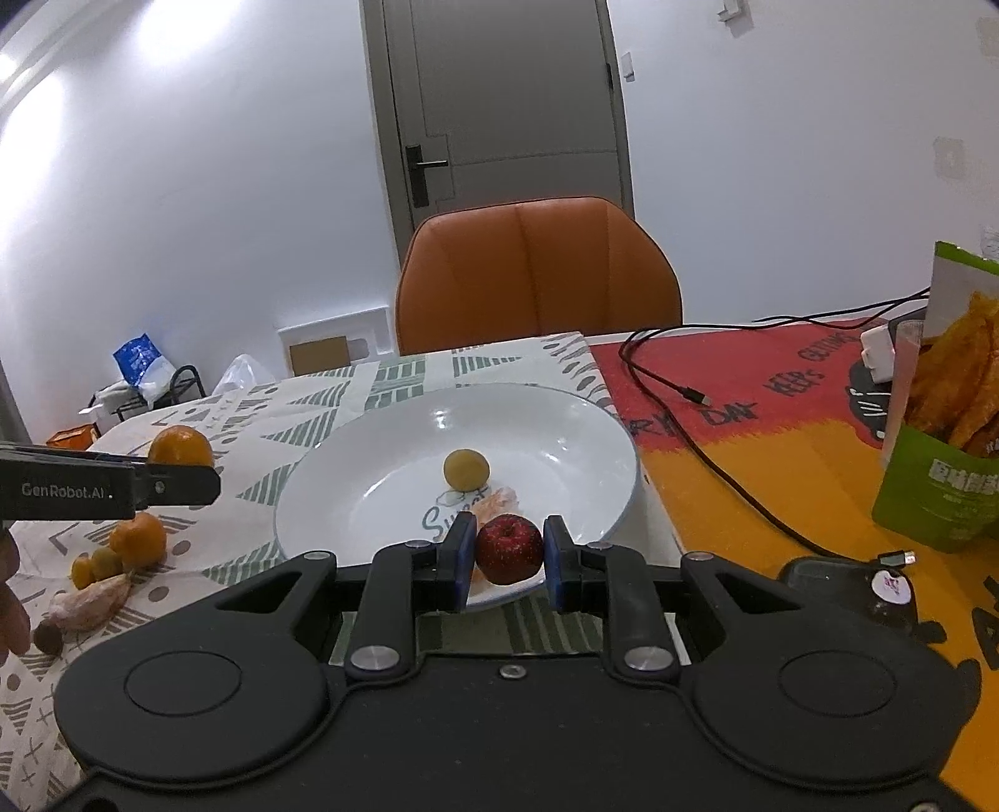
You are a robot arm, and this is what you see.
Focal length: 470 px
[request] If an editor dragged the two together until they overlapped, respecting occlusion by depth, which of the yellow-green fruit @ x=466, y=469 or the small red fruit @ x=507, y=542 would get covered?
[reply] the yellow-green fruit
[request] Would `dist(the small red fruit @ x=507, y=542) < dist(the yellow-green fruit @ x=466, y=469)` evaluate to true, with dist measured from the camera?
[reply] yes
